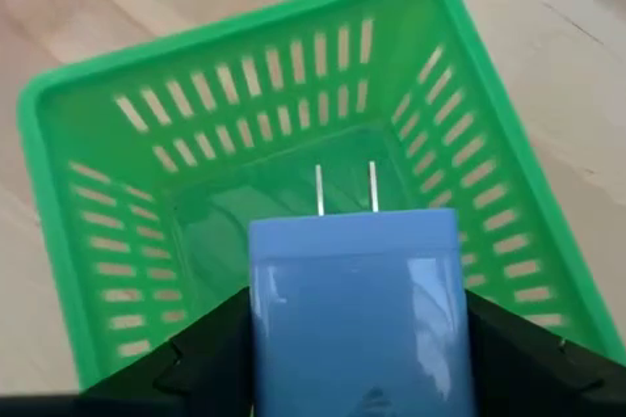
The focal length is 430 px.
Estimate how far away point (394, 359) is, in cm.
8.1
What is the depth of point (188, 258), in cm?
15.3
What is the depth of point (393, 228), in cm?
8.5
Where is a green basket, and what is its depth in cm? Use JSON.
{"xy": [181, 130], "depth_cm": 13.2}
